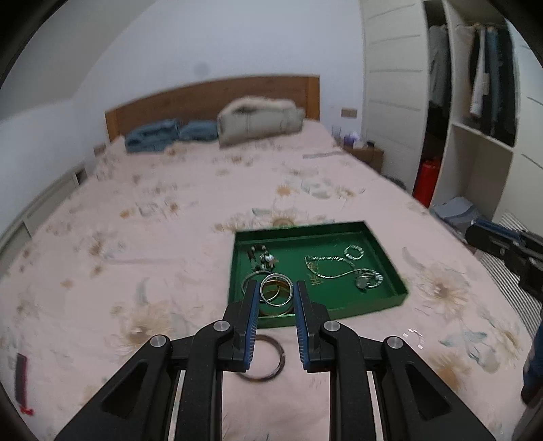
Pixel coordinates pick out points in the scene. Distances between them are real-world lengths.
The Euclidean distance from pixel (245, 203) to pixel (170, 152) measures 91.4 centimetres.
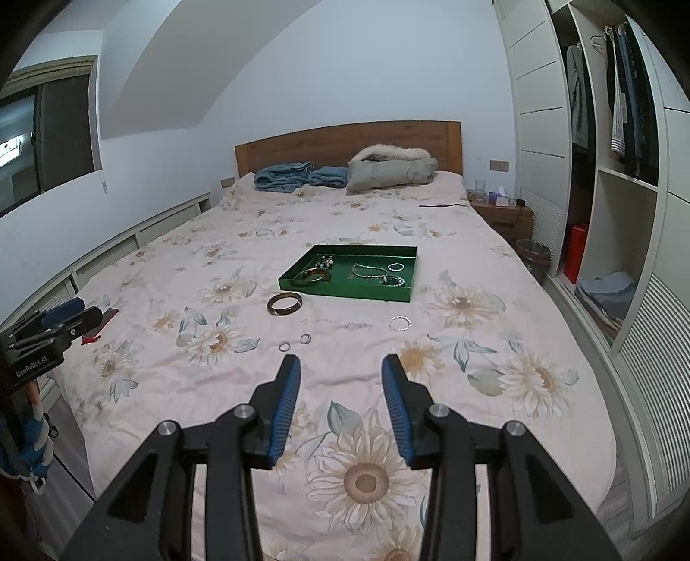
The Euclidean distance from pixel (488, 88) to pixel (532, 288) measures 182.7 centimetres.
